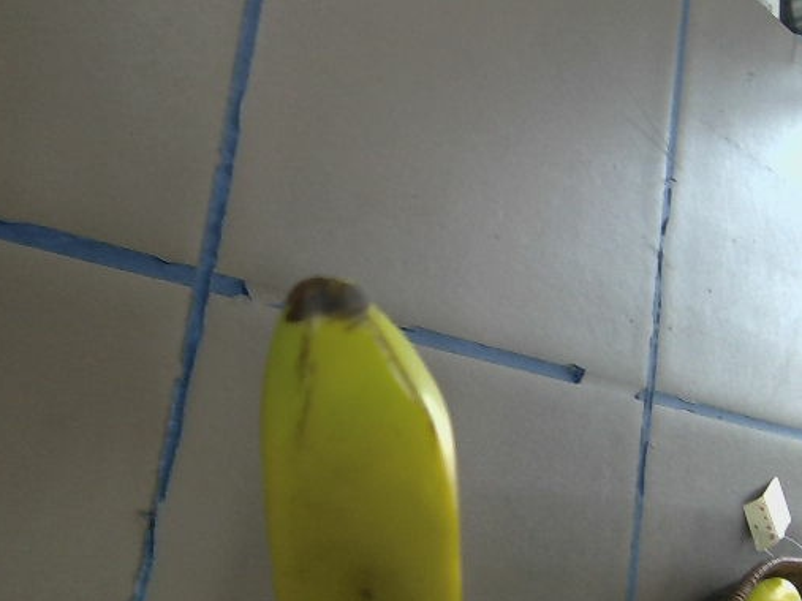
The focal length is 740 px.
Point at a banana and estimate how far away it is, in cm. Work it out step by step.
Location: (358, 440)
Edge pixels: (262, 462), (453, 450)
Apparent span = sqrt((453 - 262)^2 + (462 - 450)^2) = 191 px
True span: about 3.5 cm
Depth = focal length * true span / apparent span = 740 * 3.5 / 191 = 13.6 cm
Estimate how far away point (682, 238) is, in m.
0.609
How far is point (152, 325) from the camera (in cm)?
33.9
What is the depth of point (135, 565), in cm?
32.9
